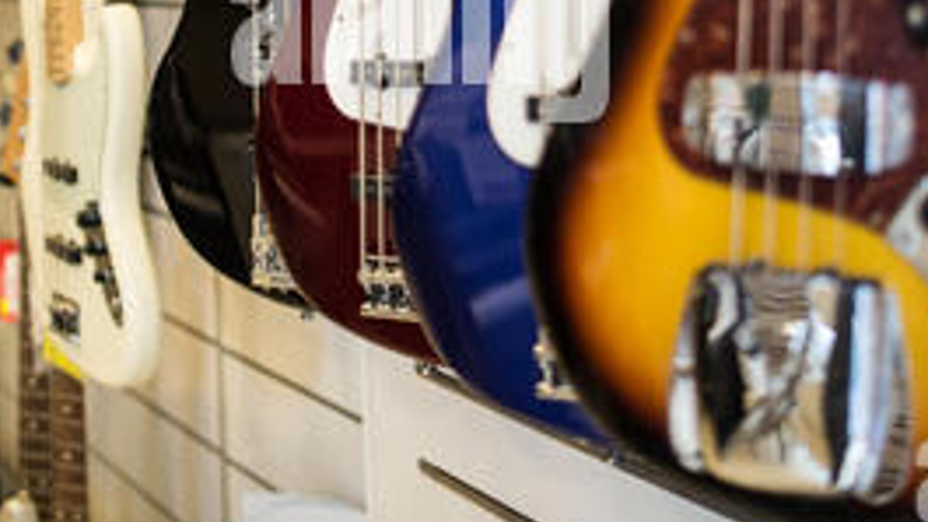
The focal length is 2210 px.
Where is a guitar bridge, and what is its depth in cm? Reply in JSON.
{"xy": [793, 383], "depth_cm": 101.0}
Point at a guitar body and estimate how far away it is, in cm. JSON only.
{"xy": [880, 229], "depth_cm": 101.2}
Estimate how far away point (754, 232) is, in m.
1.03
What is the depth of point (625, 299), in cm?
105.8
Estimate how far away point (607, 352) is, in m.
1.07
